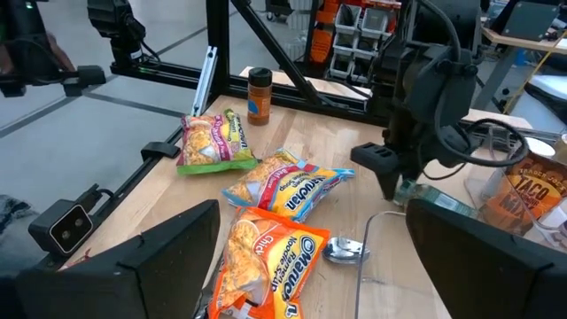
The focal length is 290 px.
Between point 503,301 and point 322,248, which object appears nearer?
point 503,301

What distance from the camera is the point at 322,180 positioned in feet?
1.323

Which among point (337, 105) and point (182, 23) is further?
point (182, 23)

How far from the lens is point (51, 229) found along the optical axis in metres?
0.299

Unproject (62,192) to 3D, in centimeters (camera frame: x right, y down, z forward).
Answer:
(-115.7, 16.5, 147.1)

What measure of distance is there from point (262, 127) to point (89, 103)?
217.2 cm

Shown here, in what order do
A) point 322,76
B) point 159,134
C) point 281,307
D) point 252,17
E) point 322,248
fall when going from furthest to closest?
point 322,76, point 159,134, point 252,17, point 322,248, point 281,307

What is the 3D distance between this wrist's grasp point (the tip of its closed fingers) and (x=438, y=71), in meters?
0.240

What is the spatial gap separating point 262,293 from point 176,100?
2.294 m

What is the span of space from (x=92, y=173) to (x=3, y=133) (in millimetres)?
755

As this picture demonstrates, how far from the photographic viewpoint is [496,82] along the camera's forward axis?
222.6cm

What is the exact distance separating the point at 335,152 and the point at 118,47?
21.63 inches

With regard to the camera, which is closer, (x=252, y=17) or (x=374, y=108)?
(x=252, y=17)

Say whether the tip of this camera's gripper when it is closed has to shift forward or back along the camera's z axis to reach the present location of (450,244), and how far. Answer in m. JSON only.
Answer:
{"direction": "back", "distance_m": 0.027}

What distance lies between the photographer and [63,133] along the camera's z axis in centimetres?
184.8

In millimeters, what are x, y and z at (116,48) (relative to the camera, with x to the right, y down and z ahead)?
(-389, -260, 654)

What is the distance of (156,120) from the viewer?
207.3cm

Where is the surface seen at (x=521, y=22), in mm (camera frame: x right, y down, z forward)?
(1430, -837, 1711)

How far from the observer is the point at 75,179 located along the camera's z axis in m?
1.550

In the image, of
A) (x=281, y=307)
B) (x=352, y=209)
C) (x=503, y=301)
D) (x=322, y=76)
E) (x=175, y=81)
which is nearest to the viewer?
(x=503, y=301)

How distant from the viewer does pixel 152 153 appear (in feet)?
1.574

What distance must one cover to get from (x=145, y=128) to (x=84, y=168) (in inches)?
18.80

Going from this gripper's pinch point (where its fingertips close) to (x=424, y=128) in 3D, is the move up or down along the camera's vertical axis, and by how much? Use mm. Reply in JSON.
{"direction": "up", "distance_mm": 59}

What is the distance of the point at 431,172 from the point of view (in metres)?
0.518

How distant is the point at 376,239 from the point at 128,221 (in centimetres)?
33.3

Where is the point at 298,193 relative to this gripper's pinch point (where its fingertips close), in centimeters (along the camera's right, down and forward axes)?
(0.7, 2.4, 26.9)

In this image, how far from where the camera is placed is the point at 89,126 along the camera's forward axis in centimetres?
193.5
